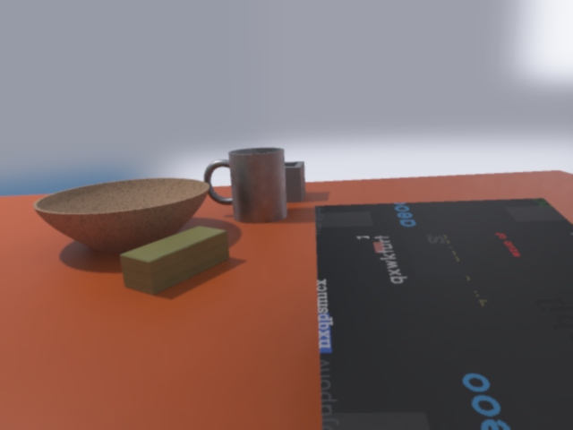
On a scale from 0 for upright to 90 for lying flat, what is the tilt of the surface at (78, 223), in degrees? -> 30
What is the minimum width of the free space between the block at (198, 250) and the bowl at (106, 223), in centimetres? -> 2.5
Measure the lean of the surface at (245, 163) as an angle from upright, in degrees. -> 0
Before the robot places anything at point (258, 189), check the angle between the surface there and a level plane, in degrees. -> 90
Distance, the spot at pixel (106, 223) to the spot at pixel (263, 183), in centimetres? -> 18.7
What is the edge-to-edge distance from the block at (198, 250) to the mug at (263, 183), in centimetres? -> 10.9
